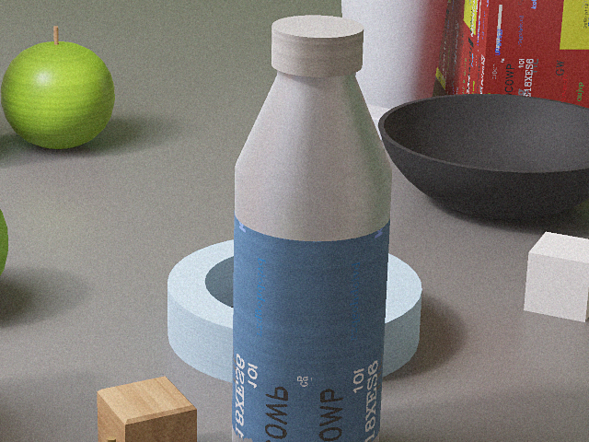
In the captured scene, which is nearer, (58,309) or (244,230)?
(244,230)

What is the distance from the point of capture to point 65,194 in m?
0.81

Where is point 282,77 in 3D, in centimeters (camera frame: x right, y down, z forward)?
(-0.4, -4.7, 50.3)

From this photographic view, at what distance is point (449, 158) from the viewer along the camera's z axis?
852 millimetres

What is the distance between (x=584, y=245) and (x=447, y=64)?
0.33m

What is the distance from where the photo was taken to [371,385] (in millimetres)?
534

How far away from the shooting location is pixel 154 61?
1.06 metres

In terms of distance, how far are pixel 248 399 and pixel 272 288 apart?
0.05 meters

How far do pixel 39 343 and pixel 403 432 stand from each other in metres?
0.16

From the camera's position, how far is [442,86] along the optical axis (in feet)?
3.34

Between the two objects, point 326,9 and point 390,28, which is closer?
point 390,28

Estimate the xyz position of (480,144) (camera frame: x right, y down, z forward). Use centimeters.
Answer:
(10.4, -4.3, 86.2)

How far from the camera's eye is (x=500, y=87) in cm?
89.3

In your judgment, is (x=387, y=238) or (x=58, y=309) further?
(x=58, y=309)

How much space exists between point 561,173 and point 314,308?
273 mm

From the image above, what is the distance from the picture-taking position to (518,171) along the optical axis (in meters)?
0.75

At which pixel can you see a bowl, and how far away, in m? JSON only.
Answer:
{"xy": [492, 145], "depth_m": 0.862}

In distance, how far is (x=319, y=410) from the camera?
0.53 metres
